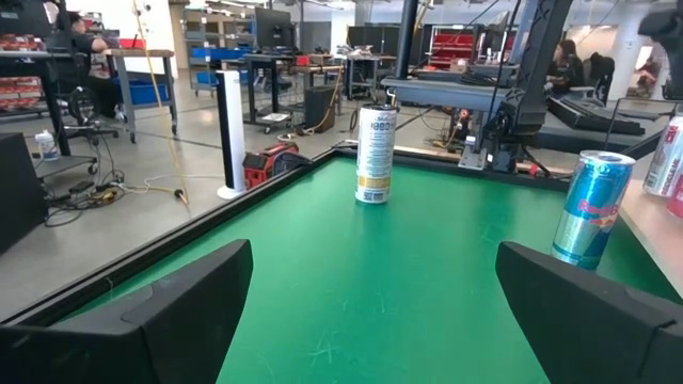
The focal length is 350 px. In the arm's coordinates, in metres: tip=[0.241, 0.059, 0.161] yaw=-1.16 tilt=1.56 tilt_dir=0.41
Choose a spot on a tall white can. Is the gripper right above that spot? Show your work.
Tall white can: at (375, 155)
Spot straight below the gripper: below the image
Gap right in the image ≈ 0.037 m
Gap up in the image ≈ 0.427 m
Image right, in the arm's axes = (cos(yaw), sin(yaw)) = (cos(-1.16), sin(-1.16)) = (0.399, -0.917)
Image up, in the arm's axes = (-sin(yaw), cos(yaw)) = (0.917, 0.399)
Move = gap right · image right + gap up · image up = 0.037 · (0.399, -0.917) + 0.427 · (0.917, 0.399) = (0.406, 0.136) m
New position = tip + move = (0.241, 0.059) + (0.406, 0.136) = (0.647, 0.195) m
Distance to move = √(0.406² + 0.136²) = 0.428 m
Lined up (within 0.02 m)? 0.428 ≥ 0.02, so no
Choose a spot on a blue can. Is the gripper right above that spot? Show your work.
Blue can: at (592, 208)
Spot straight below the gripper: below the image
Gap right in the image ≈ 0.273 m
Gap up in the image ≈ 0.264 m
Image right, in the arm's axes = (cos(yaw), sin(yaw)) = (cos(-1.16), sin(-1.16)) = (0.399, -0.917)
Image up, in the arm's axes = (-sin(yaw), cos(yaw)) = (0.917, 0.399)
Move = gap right · image right + gap up · image up = 0.273 · (0.399, -0.917) + 0.264 · (0.917, 0.399) = (0.351, -0.145) m
New position = tip + move = (0.241, 0.059) + (0.351, -0.145) = (0.592, -0.086) m
Distance to move = √(0.351² + (-0.145)²) = 0.380 m
Lined up (within 0.02 m)? 0.380 ≥ 0.02, so no
